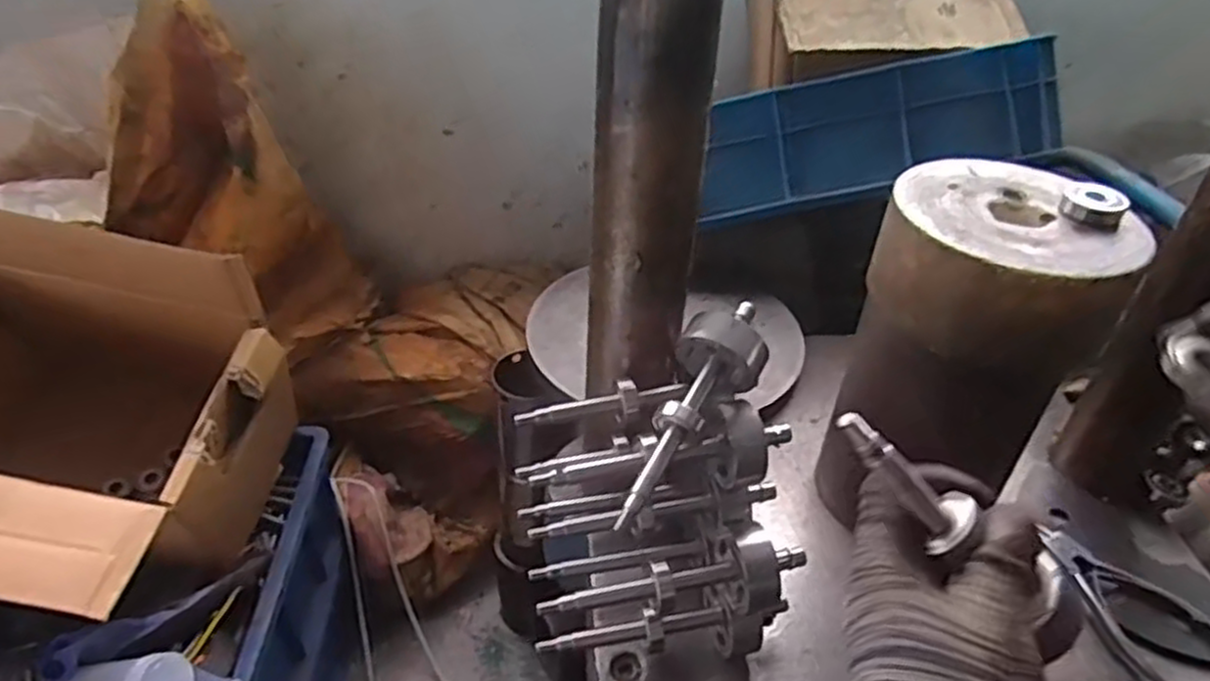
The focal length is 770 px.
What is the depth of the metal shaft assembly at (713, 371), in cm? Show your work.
Edges: (717, 309), (622, 531)
Physical size: about 13.9 cm
Apparent size = sqrt((717 - 622)^2 + (531 - 309)^2) = 241 px
Distance from the camera = focal length * physical size / apparent size = 770 * 13.9 / 241 = 44.4 cm
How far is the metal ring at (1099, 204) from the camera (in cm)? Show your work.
Edges: (1063, 190), (1128, 211)
Physical size: about 4.1 cm
Apparent size = sqrt((1128 - 1063)^2 + (211 - 190)^2) = 68 px
Distance from the camera = focal length * physical size / apparent size = 770 * 4.1 / 68 = 46.4 cm
